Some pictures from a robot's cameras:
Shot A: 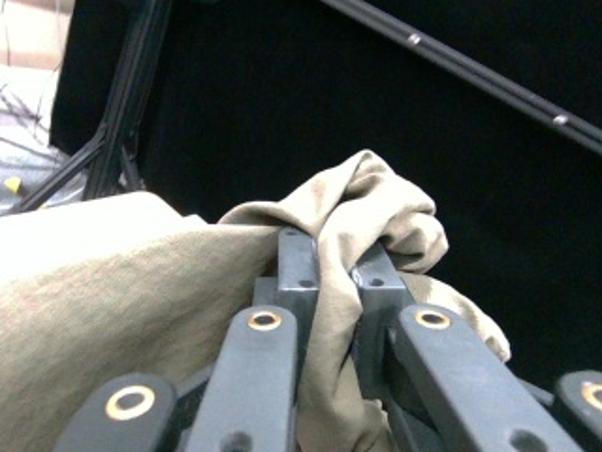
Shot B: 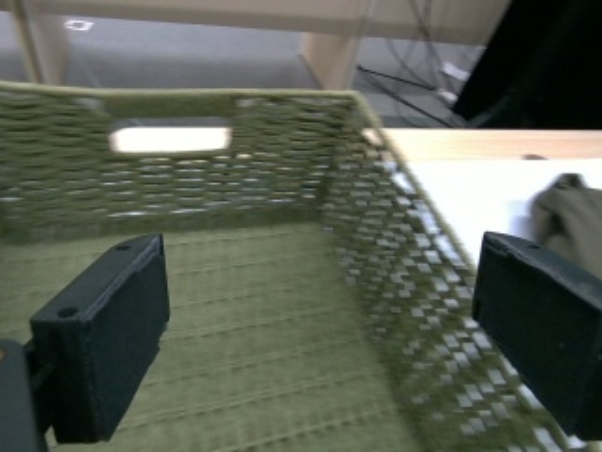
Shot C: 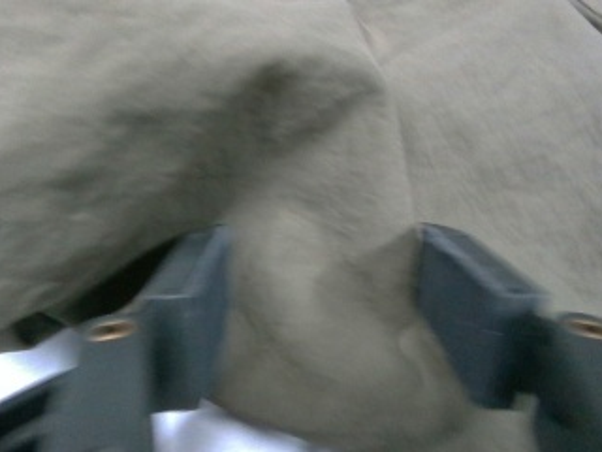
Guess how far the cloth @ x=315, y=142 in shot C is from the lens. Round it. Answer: 0.1 metres
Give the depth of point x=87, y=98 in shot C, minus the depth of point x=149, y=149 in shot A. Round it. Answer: -1.3 metres
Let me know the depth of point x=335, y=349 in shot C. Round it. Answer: 0.1 metres
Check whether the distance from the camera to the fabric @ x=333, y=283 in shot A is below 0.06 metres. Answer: no
